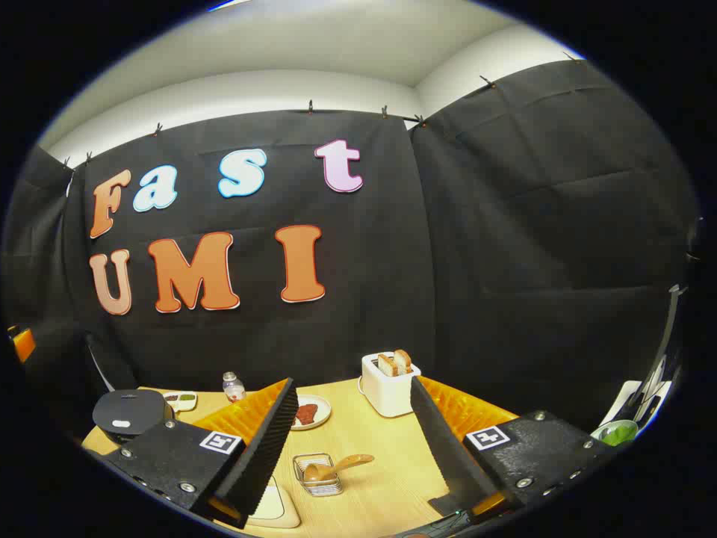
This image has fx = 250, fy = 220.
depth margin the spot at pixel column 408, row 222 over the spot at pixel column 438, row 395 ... 87 centimetres.
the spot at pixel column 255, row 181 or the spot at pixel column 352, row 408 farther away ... The spot at pixel column 255, row 181.
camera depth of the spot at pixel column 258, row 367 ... 80 centimetres.
